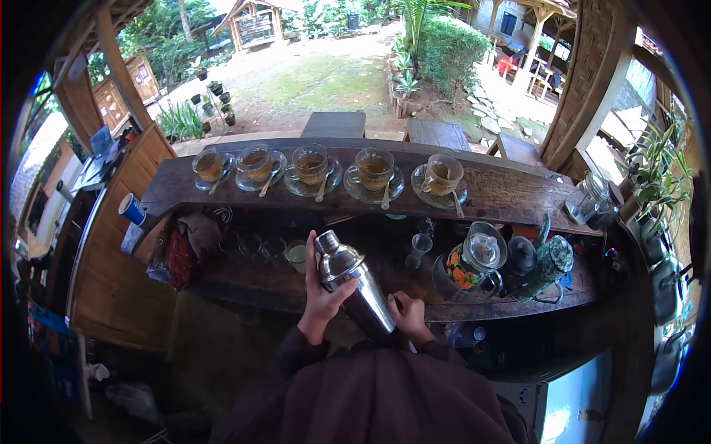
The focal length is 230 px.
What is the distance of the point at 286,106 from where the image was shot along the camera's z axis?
3.131m

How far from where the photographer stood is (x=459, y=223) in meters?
0.609

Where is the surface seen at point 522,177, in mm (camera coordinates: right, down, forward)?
(493, -152, 548)

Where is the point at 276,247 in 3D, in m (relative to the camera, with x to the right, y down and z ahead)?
(-0.221, 0.053, 0.579)

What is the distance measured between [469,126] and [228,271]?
115.32 inches

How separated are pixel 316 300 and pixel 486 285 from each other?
441 mm

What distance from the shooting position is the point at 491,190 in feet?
1.704

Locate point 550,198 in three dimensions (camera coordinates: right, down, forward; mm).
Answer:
(598, -93, 522)

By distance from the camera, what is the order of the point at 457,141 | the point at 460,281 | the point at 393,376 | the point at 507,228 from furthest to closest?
1. the point at 457,141
2. the point at 507,228
3. the point at 460,281
4. the point at 393,376

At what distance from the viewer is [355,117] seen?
3.619ft

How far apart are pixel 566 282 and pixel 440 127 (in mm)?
961

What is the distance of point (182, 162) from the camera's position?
581mm

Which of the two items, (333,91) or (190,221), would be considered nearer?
(190,221)

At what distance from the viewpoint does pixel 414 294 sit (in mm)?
529

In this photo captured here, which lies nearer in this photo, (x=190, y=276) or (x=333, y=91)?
(x=190, y=276)

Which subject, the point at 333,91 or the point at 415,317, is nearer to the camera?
the point at 415,317

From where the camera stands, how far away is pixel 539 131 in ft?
8.560

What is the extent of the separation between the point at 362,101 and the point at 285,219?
308.7 centimetres

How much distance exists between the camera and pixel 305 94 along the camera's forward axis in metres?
3.316

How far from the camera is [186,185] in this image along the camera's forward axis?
542 mm

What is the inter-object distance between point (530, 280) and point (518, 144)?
1052 mm

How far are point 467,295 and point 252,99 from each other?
4.433 m

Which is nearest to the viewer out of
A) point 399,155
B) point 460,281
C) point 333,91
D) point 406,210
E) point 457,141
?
point 460,281
